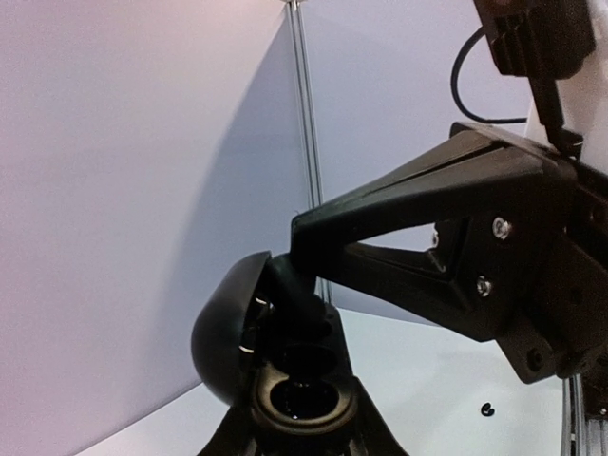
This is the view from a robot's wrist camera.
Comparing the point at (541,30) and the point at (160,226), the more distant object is the point at (160,226).
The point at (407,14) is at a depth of 66.8 centimeters.
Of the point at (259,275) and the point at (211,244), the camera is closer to the point at (259,275).
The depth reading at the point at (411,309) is 9.9 centimeters.
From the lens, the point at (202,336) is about 8.8 centimeters away.
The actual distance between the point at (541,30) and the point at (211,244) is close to 67.2 centimeters.
